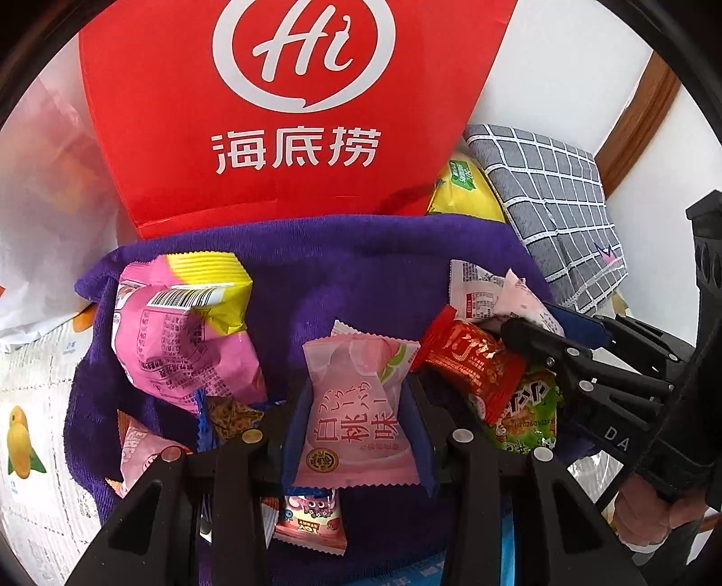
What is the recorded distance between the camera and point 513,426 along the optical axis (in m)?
0.126

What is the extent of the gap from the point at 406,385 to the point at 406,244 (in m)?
0.133

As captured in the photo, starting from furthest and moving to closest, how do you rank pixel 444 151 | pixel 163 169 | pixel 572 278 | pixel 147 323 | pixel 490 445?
pixel 572 278
pixel 444 151
pixel 163 169
pixel 147 323
pixel 490 445

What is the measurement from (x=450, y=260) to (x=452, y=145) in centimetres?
9.8

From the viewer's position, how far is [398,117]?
0.128 m

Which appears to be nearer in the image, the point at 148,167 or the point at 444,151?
the point at 148,167

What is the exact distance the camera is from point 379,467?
9.2cm

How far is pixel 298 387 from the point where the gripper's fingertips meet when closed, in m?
0.035

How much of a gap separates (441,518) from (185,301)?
16.8cm

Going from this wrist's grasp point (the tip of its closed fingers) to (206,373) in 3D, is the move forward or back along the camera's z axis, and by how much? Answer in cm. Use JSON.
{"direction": "back", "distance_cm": 2.5}

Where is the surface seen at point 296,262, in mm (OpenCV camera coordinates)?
(-41, -35, 187)

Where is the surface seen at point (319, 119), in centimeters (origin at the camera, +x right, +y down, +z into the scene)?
(-1.9, -10.2, 11.9)

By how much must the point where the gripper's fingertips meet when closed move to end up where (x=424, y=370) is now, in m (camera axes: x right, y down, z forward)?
(0.042, 0.000, 0.032)

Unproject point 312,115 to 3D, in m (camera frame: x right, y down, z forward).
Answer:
(-0.023, -0.103, 0.116)

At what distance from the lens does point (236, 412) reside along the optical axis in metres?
0.107

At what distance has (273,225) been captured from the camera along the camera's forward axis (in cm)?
17.0

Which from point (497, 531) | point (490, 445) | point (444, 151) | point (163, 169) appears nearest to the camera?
point (497, 531)

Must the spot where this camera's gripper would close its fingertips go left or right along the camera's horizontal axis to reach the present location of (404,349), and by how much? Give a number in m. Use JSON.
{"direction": "right", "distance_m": 0.021}

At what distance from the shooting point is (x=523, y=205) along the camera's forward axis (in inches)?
8.35

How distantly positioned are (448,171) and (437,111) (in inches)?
3.91

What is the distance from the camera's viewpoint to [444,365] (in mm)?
152

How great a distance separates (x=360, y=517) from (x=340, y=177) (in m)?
0.199

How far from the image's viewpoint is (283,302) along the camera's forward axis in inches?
7.03

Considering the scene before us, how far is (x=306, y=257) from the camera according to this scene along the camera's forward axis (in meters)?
0.188

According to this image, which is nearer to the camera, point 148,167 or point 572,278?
point 148,167

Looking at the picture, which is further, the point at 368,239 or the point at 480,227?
the point at 480,227
